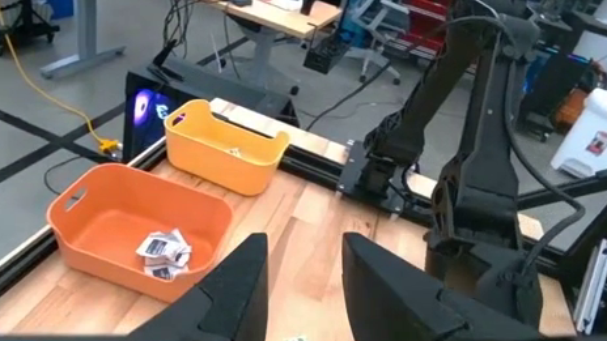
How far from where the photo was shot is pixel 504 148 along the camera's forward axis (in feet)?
1.458

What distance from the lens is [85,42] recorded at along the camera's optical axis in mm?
2647

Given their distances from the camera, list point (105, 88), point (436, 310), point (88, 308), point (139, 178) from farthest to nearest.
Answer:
point (105, 88), point (139, 178), point (88, 308), point (436, 310)

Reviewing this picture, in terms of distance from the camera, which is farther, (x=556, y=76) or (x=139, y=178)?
(x=556, y=76)

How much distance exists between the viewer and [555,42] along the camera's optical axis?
360.1cm

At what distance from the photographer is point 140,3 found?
392.1cm

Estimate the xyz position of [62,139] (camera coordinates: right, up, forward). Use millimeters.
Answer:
(-1203, 157, 2015)

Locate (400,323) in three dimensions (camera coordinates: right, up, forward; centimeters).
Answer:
(1.6, -2.5, 7.0)

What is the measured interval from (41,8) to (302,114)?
6.194 feet

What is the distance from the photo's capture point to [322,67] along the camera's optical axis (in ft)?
6.739

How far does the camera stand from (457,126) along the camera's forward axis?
3.581 meters

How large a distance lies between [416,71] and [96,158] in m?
3.070

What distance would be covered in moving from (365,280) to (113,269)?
1.519 feet

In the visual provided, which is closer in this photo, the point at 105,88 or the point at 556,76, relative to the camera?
the point at 105,88

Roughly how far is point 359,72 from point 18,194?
303.4 centimetres

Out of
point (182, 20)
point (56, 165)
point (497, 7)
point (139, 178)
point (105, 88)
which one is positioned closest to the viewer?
point (497, 7)

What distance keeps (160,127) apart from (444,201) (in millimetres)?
1223

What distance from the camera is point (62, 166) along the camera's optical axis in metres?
1.855

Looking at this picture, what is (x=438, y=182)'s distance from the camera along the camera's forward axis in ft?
1.535

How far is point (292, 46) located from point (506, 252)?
12.778ft

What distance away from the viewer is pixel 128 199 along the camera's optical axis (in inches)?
22.92

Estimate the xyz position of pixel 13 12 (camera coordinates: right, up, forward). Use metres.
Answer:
(-1.775, 0.973, 2.461)

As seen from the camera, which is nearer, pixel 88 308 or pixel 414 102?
pixel 88 308
